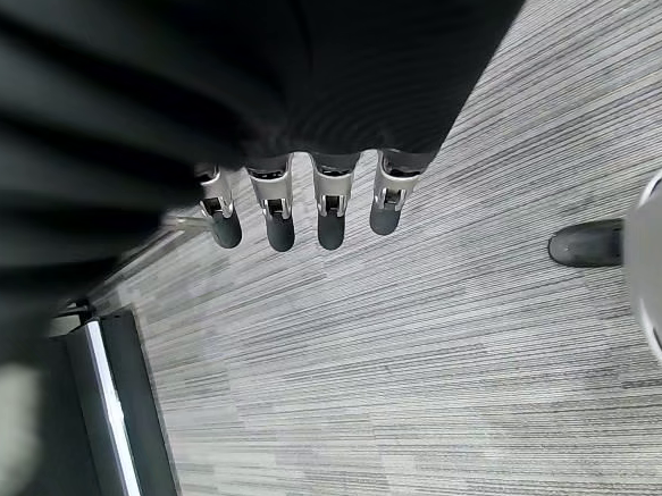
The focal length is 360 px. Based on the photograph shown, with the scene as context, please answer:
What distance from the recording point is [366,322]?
33.30 inches

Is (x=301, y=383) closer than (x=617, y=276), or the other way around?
(x=617, y=276)

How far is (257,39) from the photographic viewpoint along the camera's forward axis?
0.148ft

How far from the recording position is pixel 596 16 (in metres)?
0.540

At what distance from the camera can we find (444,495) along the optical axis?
0.764 meters

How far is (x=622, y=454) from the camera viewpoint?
0.592 m

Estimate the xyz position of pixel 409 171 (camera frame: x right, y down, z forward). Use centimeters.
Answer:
(2.4, -2.4, 11.3)

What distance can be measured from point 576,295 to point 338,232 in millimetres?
583

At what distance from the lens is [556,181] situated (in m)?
0.598

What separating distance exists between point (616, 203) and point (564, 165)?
3.67 inches

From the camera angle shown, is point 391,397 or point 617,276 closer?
point 617,276

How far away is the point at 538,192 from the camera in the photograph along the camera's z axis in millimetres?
614

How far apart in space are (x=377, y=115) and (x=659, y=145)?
0.653 metres

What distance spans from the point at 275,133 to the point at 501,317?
0.705 m

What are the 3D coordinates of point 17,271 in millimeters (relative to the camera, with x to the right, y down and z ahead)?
(-54, 4, 61)

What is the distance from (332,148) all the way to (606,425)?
77.1 cm

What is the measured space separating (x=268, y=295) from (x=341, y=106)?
1.052 m

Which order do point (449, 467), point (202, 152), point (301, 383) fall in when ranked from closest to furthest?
point (202, 152) < point (449, 467) < point (301, 383)

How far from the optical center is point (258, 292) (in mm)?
1115

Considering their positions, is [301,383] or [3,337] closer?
[3,337]

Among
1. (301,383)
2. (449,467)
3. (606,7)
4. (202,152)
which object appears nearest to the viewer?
(202,152)

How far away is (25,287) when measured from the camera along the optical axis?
0.066 meters

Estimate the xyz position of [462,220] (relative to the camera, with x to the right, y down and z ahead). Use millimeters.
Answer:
(248, -51, 686)
